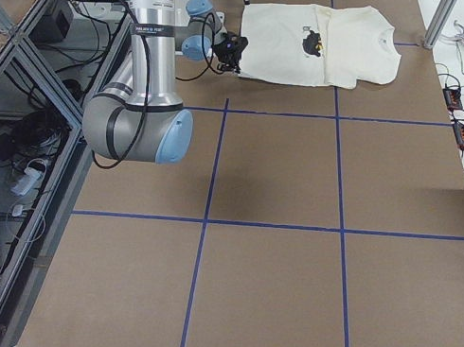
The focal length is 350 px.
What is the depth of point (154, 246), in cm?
98.2
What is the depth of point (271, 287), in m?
0.922
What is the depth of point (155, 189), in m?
1.081
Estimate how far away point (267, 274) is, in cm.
94.0
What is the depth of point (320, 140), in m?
1.186
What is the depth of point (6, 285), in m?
1.602
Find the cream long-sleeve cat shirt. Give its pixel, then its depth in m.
(294, 44), 1.453 m
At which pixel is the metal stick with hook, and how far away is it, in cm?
(462, 37), 163.3 cm
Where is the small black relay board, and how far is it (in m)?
(453, 96), 1.382 m
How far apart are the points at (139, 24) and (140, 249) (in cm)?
63.6
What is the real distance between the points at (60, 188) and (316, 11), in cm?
171.0
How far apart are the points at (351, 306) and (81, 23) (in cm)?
267.0
